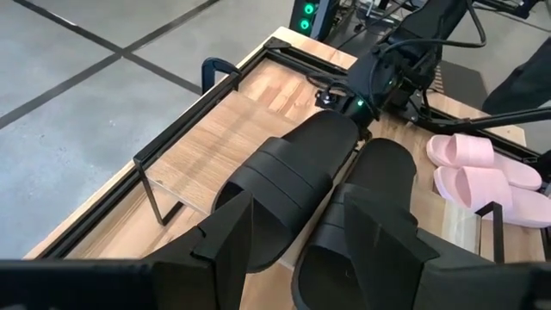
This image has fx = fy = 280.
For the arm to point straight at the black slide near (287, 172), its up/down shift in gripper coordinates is 0.06 meters down.
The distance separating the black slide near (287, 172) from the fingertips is 0.19 meters.
